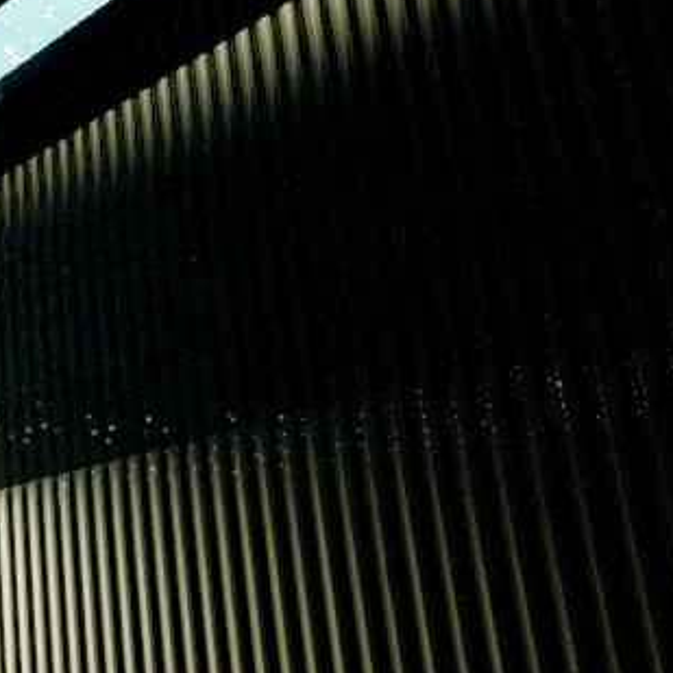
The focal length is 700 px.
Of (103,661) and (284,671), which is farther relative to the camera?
(103,661)

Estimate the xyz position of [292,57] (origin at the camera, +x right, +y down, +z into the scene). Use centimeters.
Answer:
(-11, -78, 204)

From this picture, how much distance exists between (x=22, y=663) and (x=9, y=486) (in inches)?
23.2

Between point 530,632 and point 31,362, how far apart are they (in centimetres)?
191

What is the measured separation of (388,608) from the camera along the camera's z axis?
162 cm

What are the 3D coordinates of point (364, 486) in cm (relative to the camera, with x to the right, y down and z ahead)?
(8, 38, 170)

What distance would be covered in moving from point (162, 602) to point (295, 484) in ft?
1.93

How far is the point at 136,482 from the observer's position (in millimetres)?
2152

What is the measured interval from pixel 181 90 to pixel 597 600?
189cm

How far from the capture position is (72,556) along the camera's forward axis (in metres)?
2.27

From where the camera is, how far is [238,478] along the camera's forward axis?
1932mm

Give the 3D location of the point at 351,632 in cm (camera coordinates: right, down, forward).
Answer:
(4, 73, 166)

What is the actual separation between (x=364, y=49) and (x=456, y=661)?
1.55 metres

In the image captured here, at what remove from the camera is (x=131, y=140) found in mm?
2388

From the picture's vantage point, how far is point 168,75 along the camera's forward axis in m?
2.33

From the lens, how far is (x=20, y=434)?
250cm

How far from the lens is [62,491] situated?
2.34m

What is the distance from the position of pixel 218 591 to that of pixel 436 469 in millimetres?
750

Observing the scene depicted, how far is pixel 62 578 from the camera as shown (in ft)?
7.48
